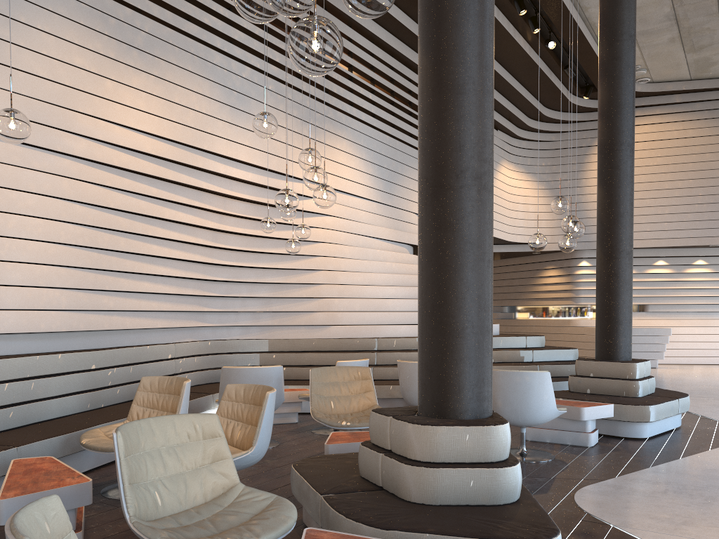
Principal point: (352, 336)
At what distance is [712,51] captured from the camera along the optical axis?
1163 centimetres

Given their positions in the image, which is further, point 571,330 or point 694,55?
point 571,330

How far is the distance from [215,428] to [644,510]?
106 inches

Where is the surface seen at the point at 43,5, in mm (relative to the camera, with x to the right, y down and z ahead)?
(-2392, -2558, 4790)

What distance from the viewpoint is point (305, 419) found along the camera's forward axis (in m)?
7.24

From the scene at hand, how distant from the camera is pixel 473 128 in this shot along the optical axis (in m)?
2.94

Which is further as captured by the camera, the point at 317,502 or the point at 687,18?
the point at 687,18

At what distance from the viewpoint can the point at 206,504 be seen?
2751 mm

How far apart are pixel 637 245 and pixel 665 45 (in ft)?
13.8

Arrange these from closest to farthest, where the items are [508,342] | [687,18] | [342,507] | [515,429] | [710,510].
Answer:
1. [342,507]
2. [710,510]
3. [515,429]
4. [508,342]
5. [687,18]

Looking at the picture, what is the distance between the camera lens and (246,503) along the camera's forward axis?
273 centimetres

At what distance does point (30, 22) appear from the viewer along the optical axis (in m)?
4.71

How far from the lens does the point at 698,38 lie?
11086 millimetres

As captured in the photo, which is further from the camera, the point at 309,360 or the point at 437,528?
the point at 309,360

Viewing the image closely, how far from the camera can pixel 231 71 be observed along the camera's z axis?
21.5ft

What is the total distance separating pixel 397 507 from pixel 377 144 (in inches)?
286

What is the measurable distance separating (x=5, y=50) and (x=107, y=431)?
9.51 ft

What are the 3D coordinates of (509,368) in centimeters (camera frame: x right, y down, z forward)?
(206, 42, 812)

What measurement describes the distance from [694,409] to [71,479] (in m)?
7.44

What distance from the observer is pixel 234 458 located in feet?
11.5

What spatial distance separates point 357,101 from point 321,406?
5.13m

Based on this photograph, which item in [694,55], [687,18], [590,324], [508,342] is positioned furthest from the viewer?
[590,324]

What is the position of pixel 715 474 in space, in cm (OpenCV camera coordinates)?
(274, 104, 466)
